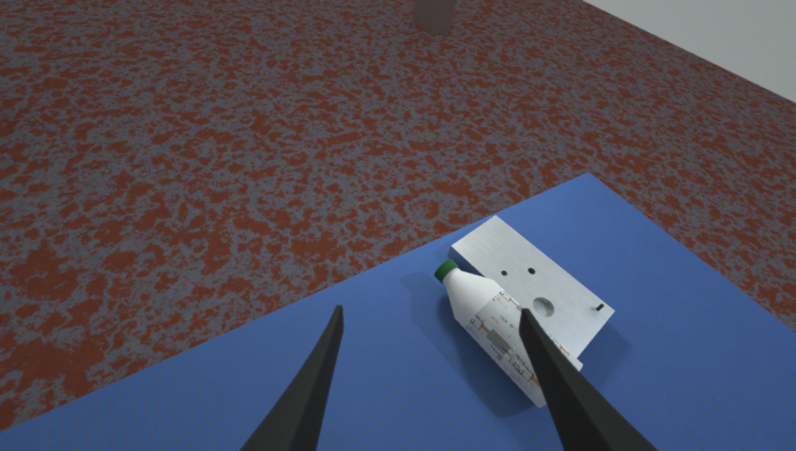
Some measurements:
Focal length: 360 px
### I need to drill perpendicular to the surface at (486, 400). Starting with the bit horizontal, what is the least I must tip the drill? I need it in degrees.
about 90°

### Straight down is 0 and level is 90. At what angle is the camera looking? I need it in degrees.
about 41°

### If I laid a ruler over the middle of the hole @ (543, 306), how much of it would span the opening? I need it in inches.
about 1.1 in

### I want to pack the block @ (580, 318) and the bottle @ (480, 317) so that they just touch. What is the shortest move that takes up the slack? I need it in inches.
about 0.4 in

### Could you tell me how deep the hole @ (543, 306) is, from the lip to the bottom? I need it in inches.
about 0.3 in

